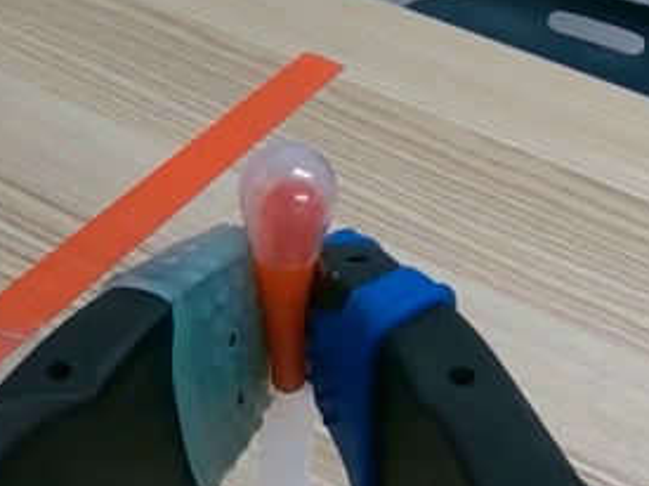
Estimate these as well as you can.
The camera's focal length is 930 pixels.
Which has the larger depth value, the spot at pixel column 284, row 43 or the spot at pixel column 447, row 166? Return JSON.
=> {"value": "spot at pixel column 284, row 43"}
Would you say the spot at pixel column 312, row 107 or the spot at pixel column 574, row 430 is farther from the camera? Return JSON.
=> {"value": "spot at pixel column 312, row 107"}
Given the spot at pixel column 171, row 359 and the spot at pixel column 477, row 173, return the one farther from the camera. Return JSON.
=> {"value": "spot at pixel column 477, row 173"}
